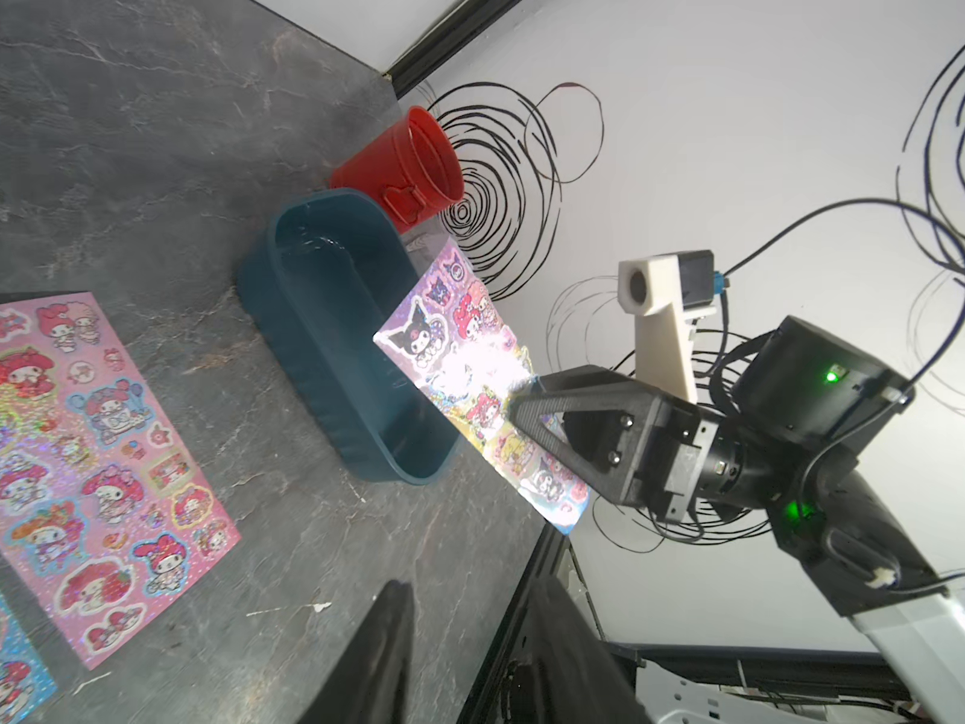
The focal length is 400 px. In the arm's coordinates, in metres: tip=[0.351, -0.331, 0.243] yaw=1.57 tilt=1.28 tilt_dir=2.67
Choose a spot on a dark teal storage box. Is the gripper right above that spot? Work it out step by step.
Dark teal storage box: pixel (327, 277)
Where the gripper would land: (87, 618)
Offset right in the picture: about 0.080 m
Offset up in the picture: about 0.271 m
Picture right, in the arm's axes = (cos(yaw), sin(yaw)) = (cos(1.57), sin(1.57)) = (0.001, 1.000)
Picture up, in the arm's axes = (-sin(yaw), cos(yaw)) = (-1.000, 0.001)
Move = offset right * picture right + offset up * picture up = 0.080 * (0.001, 1.000) + 0.271 * (-1.000, 0.001) = (-0.271, 0.080) m
Target = tip + move = (0.351, -0.331) + (-0.271, 0.080) = (0.080, -0.251) m
Length of the move = sqrt((-0.271)^2 + 0.080^2) = 0.283 m
Lined up (within 0.02 m)? 0.283 >= 0.02, so no
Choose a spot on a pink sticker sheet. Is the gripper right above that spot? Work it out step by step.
Pink sticker sheet: pixel (34, 415)
Where the gripper would land: (87, 618)
Offset right in the picture: about -0.056 m
Offset up in the picture: about 0.081 m
Picture right, in the arm's axes = (cos(yaw), sin(yaw)) = (cos(1.57), sin(1.57)) = (0.001, 1.000)
Picture up, in the arm's axes = (-sin(yaw), cos(yaw)) = (-1.000, 0.001)
Move = offset right * picture right + offset up * picture up = -0.056 * (0.001, 1.000) + 0.081 * (-1.000, 0.001) = (-0.081, -0.056) m
Target = tip + move = (0.351, -0.331) + (-0.081, -0.056) = (0.270, -0.387) m
Length of the move = sqrt((-0.081)^2 + (-0.056)^2) = 0.098 m
Lined up (within 0.02 m)? 0.098 >= 0.02, so no
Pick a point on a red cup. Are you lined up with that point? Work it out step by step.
Red cup: pixel (408, 172)
Where the gripper would land: (87, 618)
Offset right in the picture: about 0.081 m
Offset up in the picture: about 0.352 m
Picture right, in the arm's axes = (cos(yaw), sin(yaw)) = (cos(1.57), sin(1.57)) = (0.001, 1.000)
Picture up, in the arm's axes = (-sin(yaw), cos(yaw)) = (-1.000, 0.001)
Move = offset right * picture right + offset up * picture up = 0.081 * (0.001, 1.000) + 0.352 * (-1.000, 0.001) = (-0.352, 0.081) m
Target = tip + move = (0.351, -0.331) + (-0.352, 0.081) = (-0.001, -0.250) m
Length of the move = sqrt((-0.352)^2 + 0.081^2) = 0.361 m
Lined up (within 0.02 m)? 0.361 >= 0.02, so no
